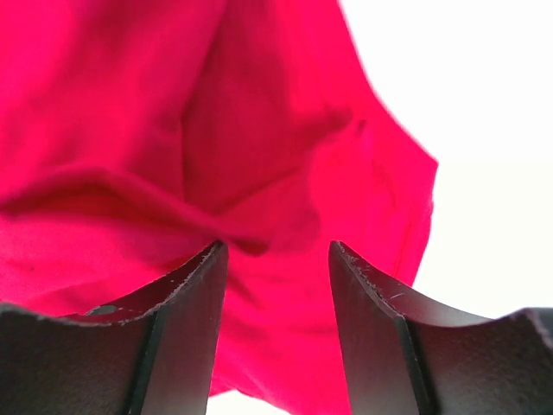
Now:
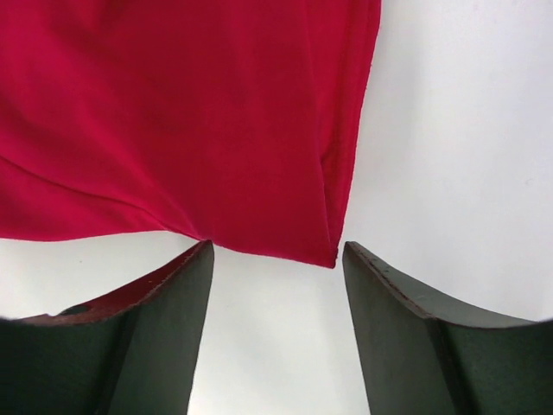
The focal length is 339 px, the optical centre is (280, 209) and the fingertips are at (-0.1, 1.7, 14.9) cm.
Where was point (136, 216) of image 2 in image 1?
[219, 385]
